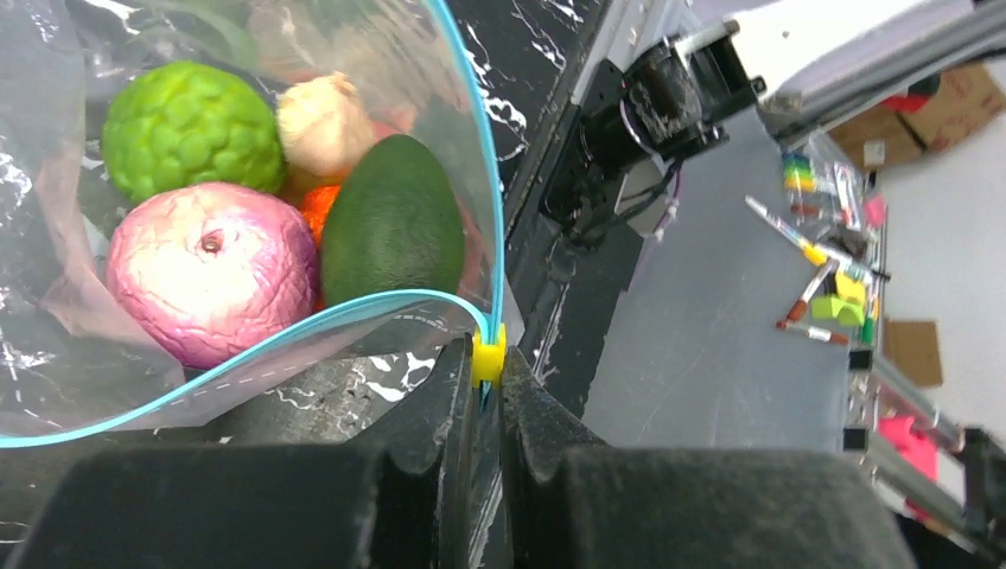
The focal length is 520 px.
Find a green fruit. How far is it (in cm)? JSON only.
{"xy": [190, 133], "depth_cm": 20.6}
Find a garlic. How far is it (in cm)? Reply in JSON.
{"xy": [326, 129], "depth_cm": 22.7}
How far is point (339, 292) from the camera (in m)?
0.184
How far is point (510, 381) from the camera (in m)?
0.109
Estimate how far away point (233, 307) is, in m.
0.179
